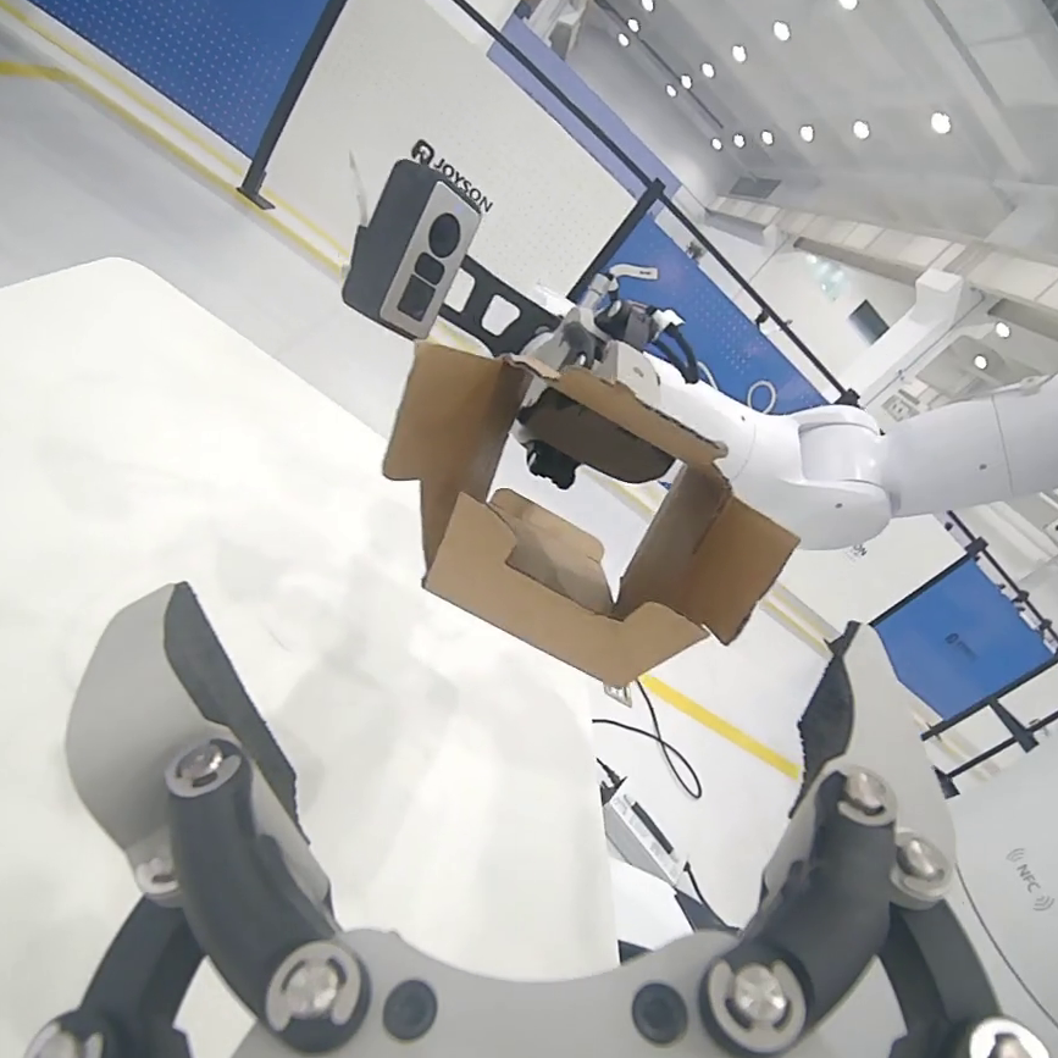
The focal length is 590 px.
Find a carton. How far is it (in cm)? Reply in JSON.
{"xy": [505, 560], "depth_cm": 19.5}
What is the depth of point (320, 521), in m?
0.485
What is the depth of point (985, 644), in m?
4.001
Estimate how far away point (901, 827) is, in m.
0.081
